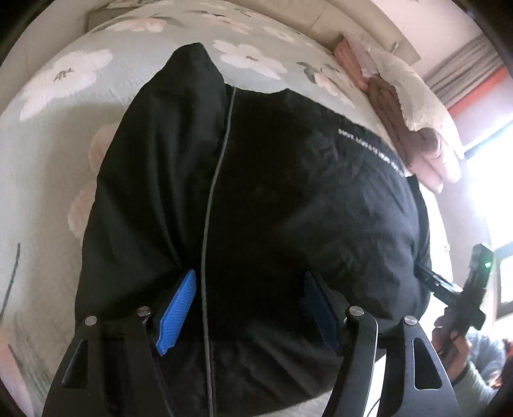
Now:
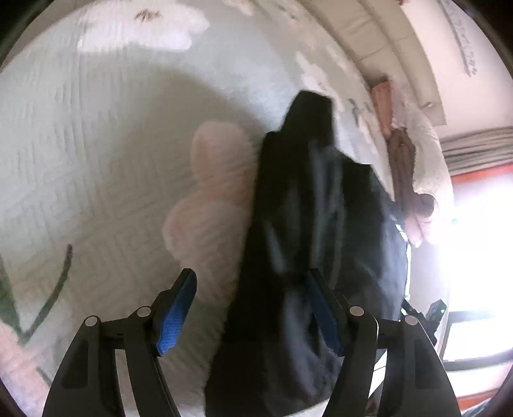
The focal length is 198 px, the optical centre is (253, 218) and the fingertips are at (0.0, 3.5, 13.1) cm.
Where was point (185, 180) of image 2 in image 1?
[86, 174]
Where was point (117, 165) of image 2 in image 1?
[42, 181]
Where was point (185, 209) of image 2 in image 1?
[84, 196]
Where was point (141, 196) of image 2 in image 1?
[56, 195]
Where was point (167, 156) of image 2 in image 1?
[72, 163]
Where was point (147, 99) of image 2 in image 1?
[60, 132]
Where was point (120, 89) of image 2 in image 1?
[43, 134]
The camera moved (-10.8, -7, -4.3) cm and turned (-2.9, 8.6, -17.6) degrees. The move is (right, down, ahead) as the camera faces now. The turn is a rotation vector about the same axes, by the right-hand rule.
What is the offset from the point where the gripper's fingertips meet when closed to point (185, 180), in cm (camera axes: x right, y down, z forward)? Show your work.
Same point in image 1: (86, 174)
Lens distortion: too large to triangulate
Depth by eye ≈ 15.2 cm
Right of the camera ≈ -5.6 cm
Down from the camera ≈ -3.1 cm
From the fingertips = (right, down, depth) - fingertips = (-5.6, -3.1, 15.2) - (0.0, 3.5, 13.1) = (-5.6, -6.6, 2.1) cm
Would the fingertips close on that exact spot? no
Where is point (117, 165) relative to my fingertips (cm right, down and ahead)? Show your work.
Same point in image 1: (42, 181)
Lens distortion: too large to triangulate
Depth by eye ≈ 11.7 cm
Right of the camera ≈ -10.1 cm
Down from the camera ≈ -4.0 cm
From the fingertips = (right, down, depth) - fingertips = (-10.1, -4.0, 11.7) - (0.0, 3.5, 13.1) = (-10.1, -7.5, -1.4) cm
Would the fingertips close on that exact spot? no
